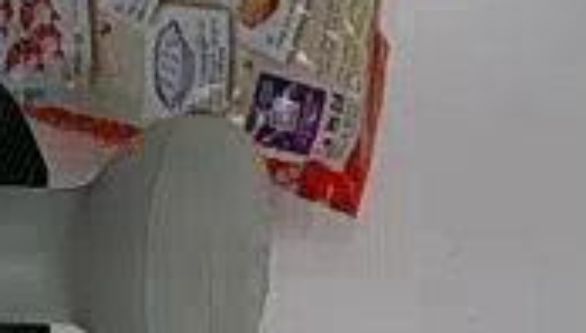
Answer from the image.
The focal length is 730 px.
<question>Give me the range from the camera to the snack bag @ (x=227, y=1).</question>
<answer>Approx. 26.3 centimeters</answer>
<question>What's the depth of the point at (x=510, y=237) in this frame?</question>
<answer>Approx. 38.3 centimeters</answer>
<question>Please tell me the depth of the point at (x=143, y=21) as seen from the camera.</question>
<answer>Approx. 24.9 centimeters</answer>
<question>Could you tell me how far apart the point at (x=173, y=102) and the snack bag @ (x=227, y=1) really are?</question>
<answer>Approx. 4.0 centimeters</answer>
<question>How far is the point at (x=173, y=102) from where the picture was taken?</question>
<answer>Approx. 25.7 centimeters</answer>
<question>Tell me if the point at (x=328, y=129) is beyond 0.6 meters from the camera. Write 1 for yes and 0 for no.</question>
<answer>0</answer>
